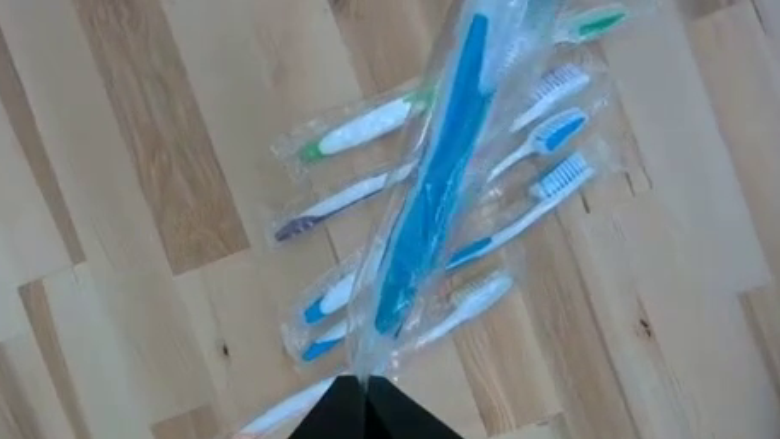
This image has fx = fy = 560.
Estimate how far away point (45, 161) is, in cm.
31.3
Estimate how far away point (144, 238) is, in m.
0.31
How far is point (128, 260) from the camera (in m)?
0.31
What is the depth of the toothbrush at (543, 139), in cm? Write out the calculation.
True size ≈ 6.1 cm
Edges: (488, 177), (584, 113)
Size in the image = √((584 − 488)² + (177 − 113)²) = 115 px
Depth = focal length × true size ÷ size in the image = 560 × 6.1 ÷ 115 = 29.7 cm
